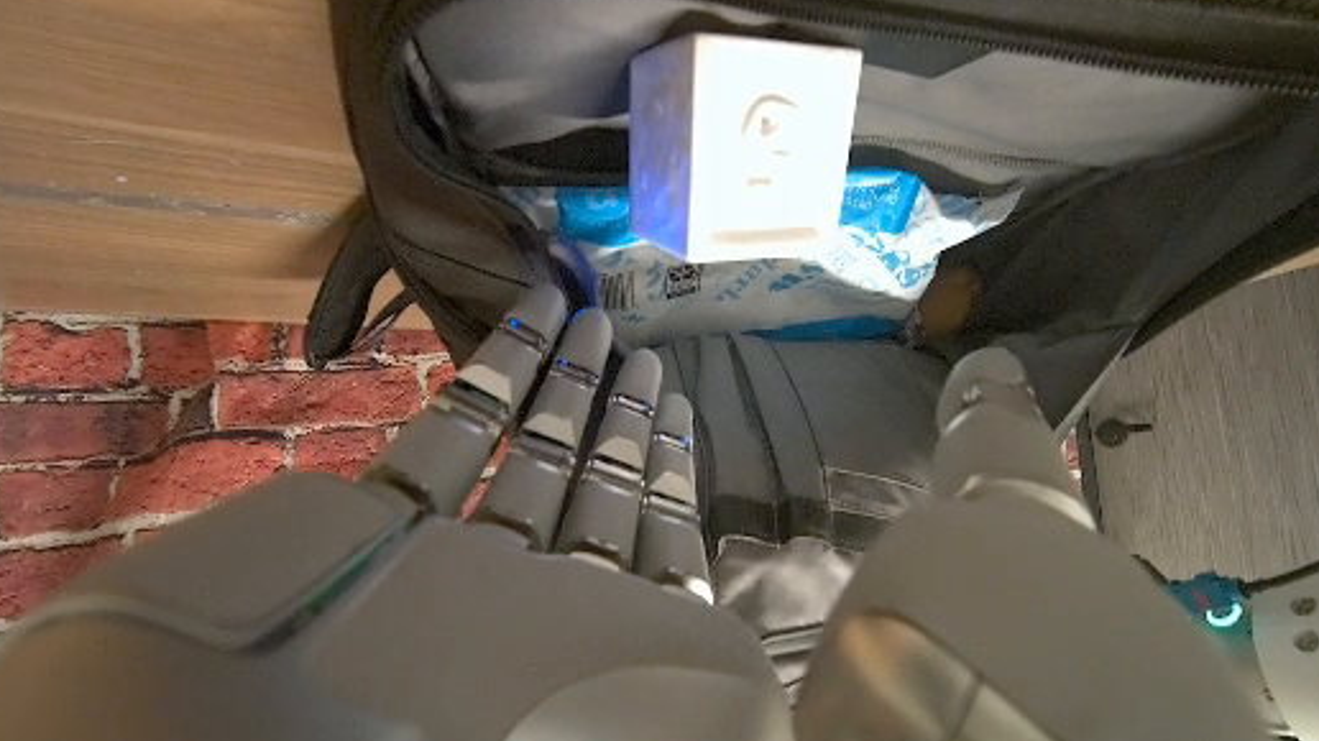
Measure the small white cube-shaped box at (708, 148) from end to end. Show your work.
Real size ≈ 6.9 cm
Endpoints: (632, 148), (847, 148)
Size in the image = 847 − 632 = 215 px
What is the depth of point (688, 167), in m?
0.165
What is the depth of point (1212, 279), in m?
0.218
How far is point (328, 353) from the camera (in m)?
0.441
